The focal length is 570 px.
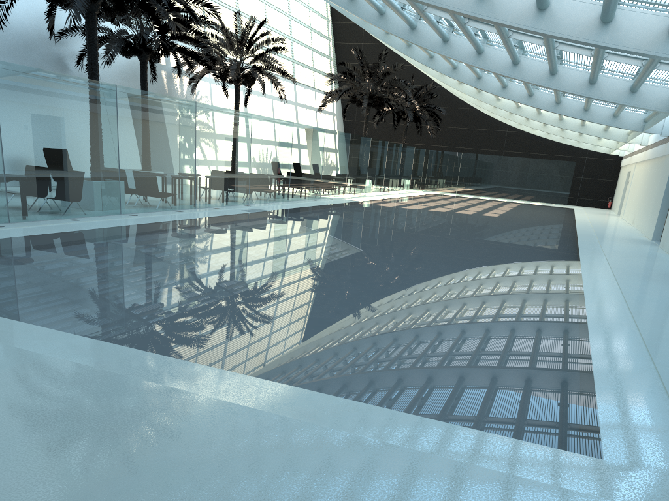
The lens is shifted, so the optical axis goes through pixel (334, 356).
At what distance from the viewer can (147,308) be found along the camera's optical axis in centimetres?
593

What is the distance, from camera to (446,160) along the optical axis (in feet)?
124

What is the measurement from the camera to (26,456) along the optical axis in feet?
9.74

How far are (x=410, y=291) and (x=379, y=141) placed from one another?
73.9 ft

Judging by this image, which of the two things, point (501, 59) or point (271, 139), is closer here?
point (501, 59)

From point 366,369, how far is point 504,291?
4436 millimetres

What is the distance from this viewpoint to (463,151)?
38564 mm

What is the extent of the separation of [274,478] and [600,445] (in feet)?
7.32

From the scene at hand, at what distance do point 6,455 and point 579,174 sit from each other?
39.6 m

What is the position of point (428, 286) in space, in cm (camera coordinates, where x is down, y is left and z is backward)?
(-101, -136, -829)

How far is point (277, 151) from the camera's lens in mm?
18743

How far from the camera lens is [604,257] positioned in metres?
13.1

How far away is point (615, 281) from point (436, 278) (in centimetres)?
350

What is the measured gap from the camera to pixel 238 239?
1100cm

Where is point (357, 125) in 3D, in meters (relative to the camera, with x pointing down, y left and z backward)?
(-16.51, -1.66, -40.69)

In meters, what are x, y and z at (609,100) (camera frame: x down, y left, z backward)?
(-6.21, -6.68, -13.82)

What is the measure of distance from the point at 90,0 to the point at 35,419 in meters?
11.8

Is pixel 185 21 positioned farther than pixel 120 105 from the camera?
Yes

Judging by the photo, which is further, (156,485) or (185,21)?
(185,21)

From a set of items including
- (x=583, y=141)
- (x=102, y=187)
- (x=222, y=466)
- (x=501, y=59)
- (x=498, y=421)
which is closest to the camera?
(x=222, y=466)

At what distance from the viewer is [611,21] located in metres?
8.44

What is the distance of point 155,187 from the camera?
13.6m

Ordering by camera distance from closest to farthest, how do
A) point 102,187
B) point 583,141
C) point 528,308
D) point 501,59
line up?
point 528,308 → point 102,187 → point 501,59 → point 583,141
